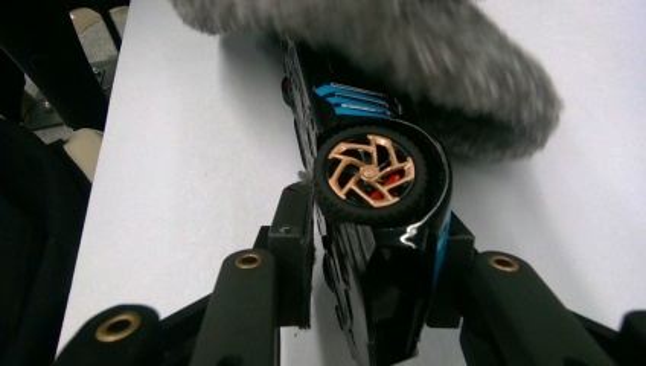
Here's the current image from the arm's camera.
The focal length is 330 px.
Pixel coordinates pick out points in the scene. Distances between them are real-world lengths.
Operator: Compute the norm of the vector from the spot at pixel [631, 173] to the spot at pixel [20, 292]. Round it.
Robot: 31 cm
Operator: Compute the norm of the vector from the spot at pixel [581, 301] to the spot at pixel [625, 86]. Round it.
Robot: 10 cm
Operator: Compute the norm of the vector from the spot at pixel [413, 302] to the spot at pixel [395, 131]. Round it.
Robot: 3 cm
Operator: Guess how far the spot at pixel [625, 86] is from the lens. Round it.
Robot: 15 cm
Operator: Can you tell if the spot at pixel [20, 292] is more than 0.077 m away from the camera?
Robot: yes
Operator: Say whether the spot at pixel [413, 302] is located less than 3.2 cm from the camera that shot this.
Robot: no
